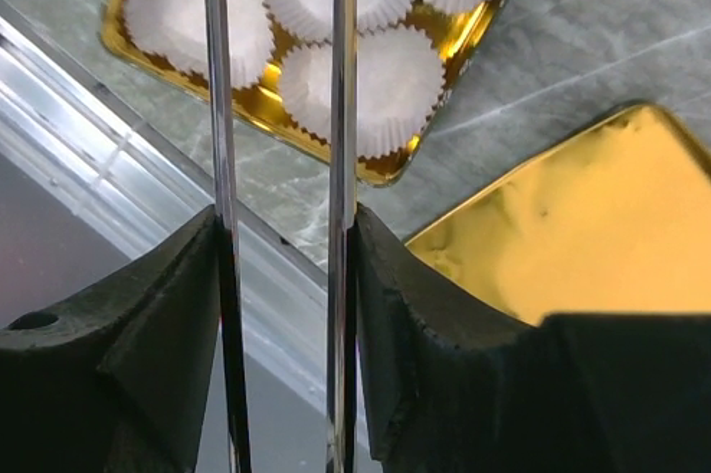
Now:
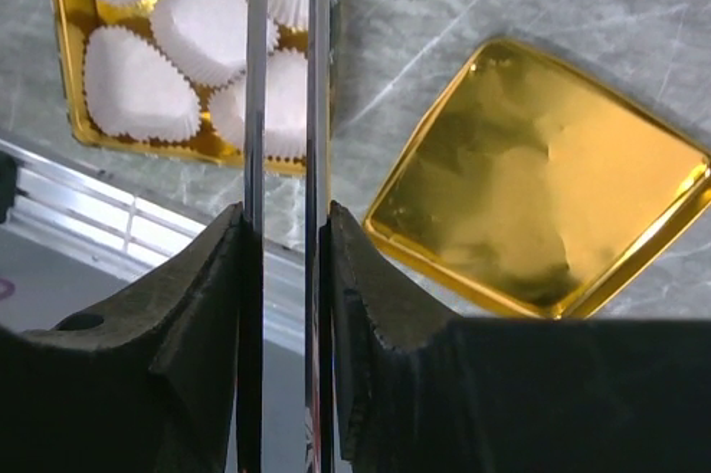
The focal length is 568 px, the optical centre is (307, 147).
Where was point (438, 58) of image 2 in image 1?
[567, 100]
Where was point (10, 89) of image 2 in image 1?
out of view
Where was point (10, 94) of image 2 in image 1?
out of view
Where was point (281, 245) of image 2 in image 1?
[284, 240]
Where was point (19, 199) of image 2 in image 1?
out of view
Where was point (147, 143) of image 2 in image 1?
[186, 76]
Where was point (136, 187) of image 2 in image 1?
[136, 118]
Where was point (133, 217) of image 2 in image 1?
[119, 152]
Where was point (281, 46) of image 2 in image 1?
[408, 22]
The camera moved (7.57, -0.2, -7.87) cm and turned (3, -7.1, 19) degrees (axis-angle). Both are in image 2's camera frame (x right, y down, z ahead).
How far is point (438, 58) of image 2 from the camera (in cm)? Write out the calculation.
Match in image 1: (567, 100)
Lens distortion: small
Without the rotation = (567, 100) rotated by (-3, 7.1, -19) degrees = (627, 28)
Parallax in x = 627 - 438 = 189 px
Pixels from centre = 627 - 307 = 320 px
Depth = (focal length · move right - pixels from centre · move ahead) / parallax = (568 · 7.57 - 320 · (-7.87)) / 189 = (4299.76 - (-2518.4)) / 189 = 6818.16 / 189 = 36.1 cm
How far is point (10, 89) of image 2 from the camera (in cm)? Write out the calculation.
Match in image 1: out of view, so can't triangulate
Estimated depth ≈ 43.8 cm
